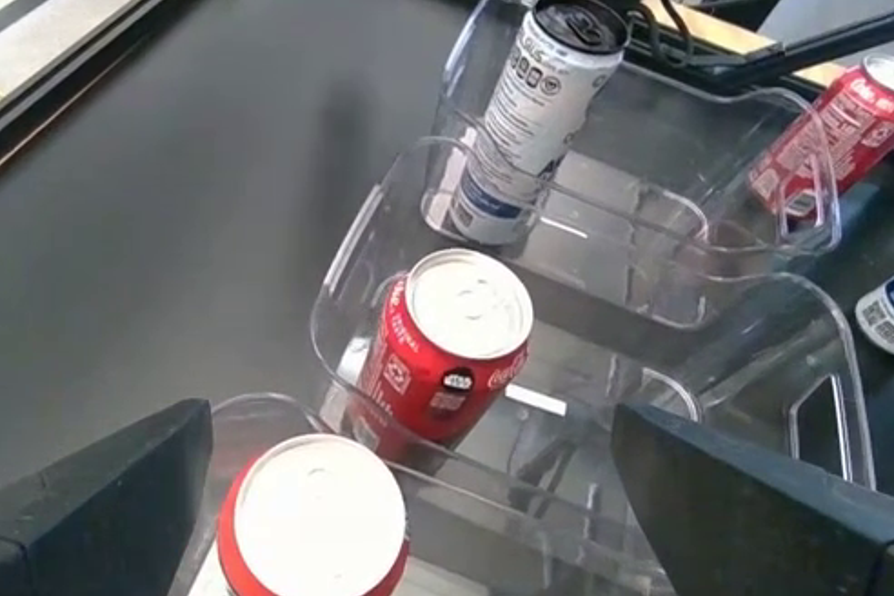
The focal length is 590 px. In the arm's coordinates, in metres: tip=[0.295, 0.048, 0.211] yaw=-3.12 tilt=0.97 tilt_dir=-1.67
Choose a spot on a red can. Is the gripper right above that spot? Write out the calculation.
Red can: pixel (446, 357)
Where the gripper would land: (350, 552)
Offset right in the picture ≈ 0.037 m
Offset up in the picture ≈ 0.076 m
Picture right, in the arm's axes = (cos(yaw), sin(yaw)) = (cos(-3.12), sin(-3.12)) = (-1.000, -0.022)
Picture up, in the arm's axes = (-sin(yaw), cos(yaw)) = (0.022, -1.000)
Move = offset right · picture right + offset up · picture up = 0.037 · (-1.000, -0.022) + 0.076 · (0.022, -1.000) = (-0.035, -0.077) m
Target = tip + move = (0.295, 0.048) + (-0.035, -0.077) = (0.260, -0.029) m
Distance to move = √((-0.035)² + (-0.077)²) = 0.085 m
Lined up (within 0.02 m)? 0.085 ≥ 0.02, so no
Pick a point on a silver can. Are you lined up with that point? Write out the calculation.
Silver can: pixel (564, 62)
Where the gripper would land: (350, 552)
Offset right in the picture ≈ 0.104 m
Offset up in the picture ≈ 0.244 m
Picture right, in the arm's axes = (cos(yaw), sin(yaw)) = (cos(-3.12), sin(-3.12)) = (-1.000, -0.022)
Picture up, in the arm's axes = (-sin(yaw), cos(yaw)) = (0.022, -1.000)
Move = offset right · picture right + offset up · picture up = 0.104 · (-1.000, -0.022) + 0.244 · (0.022, -1.000) = (-0.099, -0.246) m
Target = tip + move = (0.295, 0.048) + (-0.099, -0.246) = (0.196, -0.198) m
Distance to move = √((-0.099)² + (-0.246)²) = 0.265 m
Lined up (within 0.02 m)? 0.265 ≥ 0.02, so no
